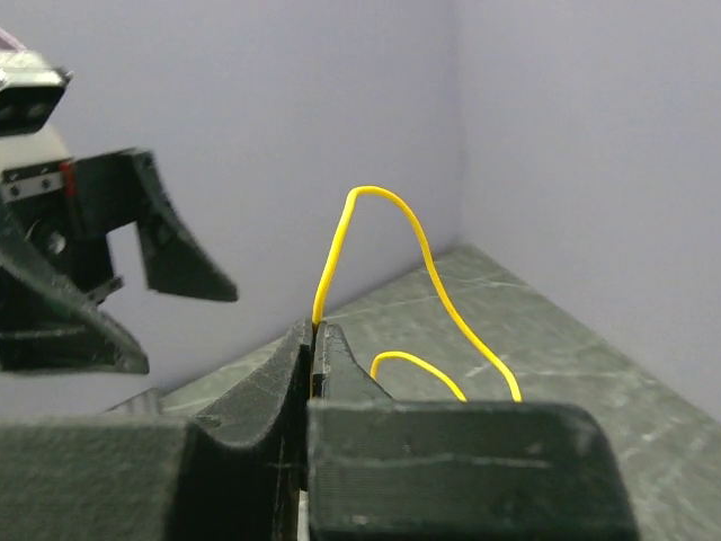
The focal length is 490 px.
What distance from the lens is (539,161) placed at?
79.4cm

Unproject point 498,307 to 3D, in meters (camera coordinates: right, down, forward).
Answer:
(0.254, 0.068, 0.918)

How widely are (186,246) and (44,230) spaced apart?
0.08 metres

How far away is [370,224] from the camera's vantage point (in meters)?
0.95

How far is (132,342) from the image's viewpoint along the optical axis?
0.25 meters

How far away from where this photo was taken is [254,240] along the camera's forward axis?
2.755 ft

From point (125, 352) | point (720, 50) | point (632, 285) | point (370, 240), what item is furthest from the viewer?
point (370, 240)

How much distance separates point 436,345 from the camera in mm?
875

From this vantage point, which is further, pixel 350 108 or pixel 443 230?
pixel 443 230

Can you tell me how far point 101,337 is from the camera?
0.24m

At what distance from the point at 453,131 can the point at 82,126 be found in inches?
24.75

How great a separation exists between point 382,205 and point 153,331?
47.5 centimetres

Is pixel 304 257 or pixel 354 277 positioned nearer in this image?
pixel 304 257

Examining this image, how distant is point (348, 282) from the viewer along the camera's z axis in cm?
99.7

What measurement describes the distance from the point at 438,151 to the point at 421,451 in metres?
0.95

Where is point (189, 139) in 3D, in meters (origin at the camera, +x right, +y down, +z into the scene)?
(-0.250, -0.192, 0.702)

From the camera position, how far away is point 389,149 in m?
0.88
